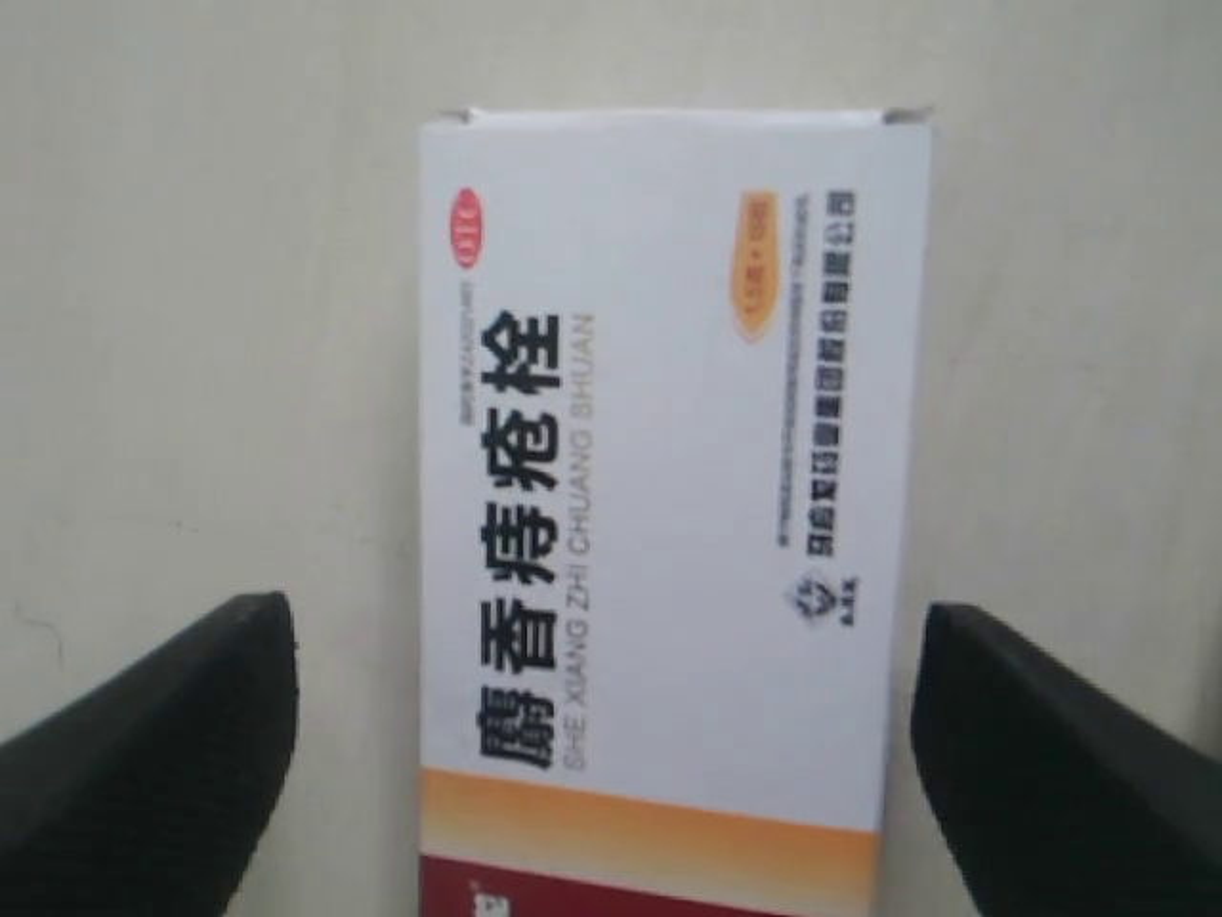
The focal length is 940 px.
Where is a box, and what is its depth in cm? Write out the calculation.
Pixel: (669, 297)
Opposite edges: (422, 513), (902, 513)
Size in pixels = 902 - 422 = 480 px
Real size ≈ 5.8 cm
Depth = focal length × real size / size in pixels = 940 × 5.8 / 480 = 11.4 cm
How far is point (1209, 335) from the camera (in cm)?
12.5
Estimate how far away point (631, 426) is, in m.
0.11
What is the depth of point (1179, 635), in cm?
13.0
